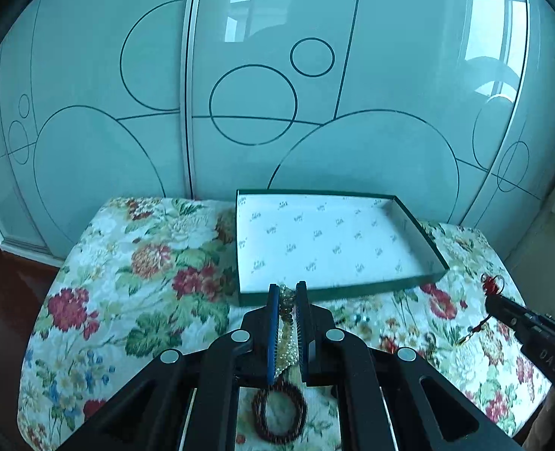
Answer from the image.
I want to know how far the spot at pixel <179, 309> is from the camera. Report lengths in cm. Return JSON. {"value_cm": 25.0}
Depth reading at the spot at pixel <191, 85>? Report lengths in cm. Return JSON. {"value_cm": 32.0}
If I drew a straight line from the spot at pixel <191, 85> to the spot at pixel <219, 191>, how long would it be? Report lengths in cm. Return JSON. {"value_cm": 22.2}
What depth does the camera see the spot at pixel <468, 168> at? Report lengths in cm. Return JSON. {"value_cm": 41.0}
What's the depth of the spot at pixel <219, 191> in this frame? Report lengths in cm. Return JSON. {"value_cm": 46.1}
What is the depth value of the spot at pixel <148, 341>? Report lengths in cm. Return JSON. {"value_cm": 21.0}
